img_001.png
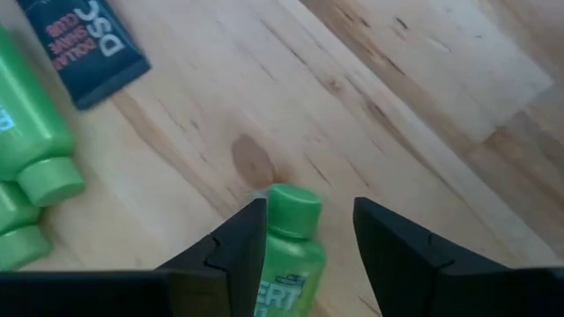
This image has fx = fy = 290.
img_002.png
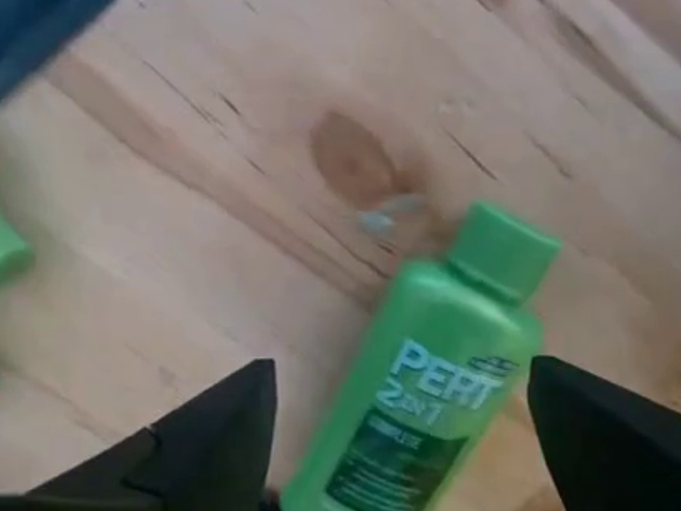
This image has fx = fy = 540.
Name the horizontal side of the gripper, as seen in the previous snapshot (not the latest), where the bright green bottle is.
left
